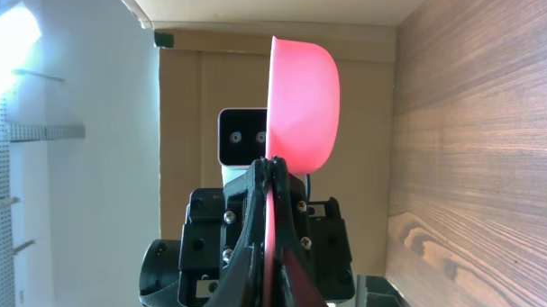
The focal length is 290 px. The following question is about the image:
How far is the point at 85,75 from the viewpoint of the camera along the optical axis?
68.65 inches

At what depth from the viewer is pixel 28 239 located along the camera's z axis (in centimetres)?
178.6

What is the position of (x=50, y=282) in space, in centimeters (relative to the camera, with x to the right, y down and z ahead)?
(-143.5, 83.2, 183.6)

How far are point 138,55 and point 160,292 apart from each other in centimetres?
182.5

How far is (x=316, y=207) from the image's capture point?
7.64 inches

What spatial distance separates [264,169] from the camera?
0.109 metres

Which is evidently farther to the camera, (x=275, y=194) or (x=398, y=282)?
(x=398, y=282)

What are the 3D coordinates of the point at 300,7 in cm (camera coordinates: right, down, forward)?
(7.2, -39.0, 77.8)

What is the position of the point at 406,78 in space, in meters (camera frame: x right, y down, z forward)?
(0.373, -0.209, 0.822)

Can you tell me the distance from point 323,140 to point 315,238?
0.077 m

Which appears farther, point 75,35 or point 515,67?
point 75,35

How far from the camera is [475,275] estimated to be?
0.540 metres

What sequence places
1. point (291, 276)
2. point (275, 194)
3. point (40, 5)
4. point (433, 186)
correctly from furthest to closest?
point (40, 5), point (433, 186), point (275, 194), point (291, 276)

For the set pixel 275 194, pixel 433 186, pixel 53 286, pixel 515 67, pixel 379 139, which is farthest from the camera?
pixel 53 286

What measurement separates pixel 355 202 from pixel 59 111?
1.832 meters

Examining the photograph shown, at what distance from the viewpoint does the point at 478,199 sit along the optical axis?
1.760ft

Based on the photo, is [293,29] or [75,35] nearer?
[293,29]

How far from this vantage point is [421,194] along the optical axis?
735 millimetres

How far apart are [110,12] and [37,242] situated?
1507 millimetres

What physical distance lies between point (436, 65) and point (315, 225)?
657 millimetres

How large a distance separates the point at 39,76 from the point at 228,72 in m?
1.564

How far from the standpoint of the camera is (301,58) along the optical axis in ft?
0.437

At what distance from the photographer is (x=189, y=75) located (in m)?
0.880
